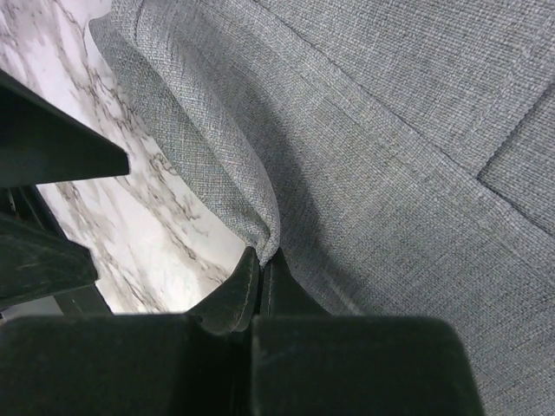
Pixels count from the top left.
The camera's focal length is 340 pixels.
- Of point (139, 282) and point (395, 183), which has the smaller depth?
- Point (395, 183)
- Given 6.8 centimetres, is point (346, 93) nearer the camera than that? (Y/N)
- N
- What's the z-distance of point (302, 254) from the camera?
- 15.3 centimetres
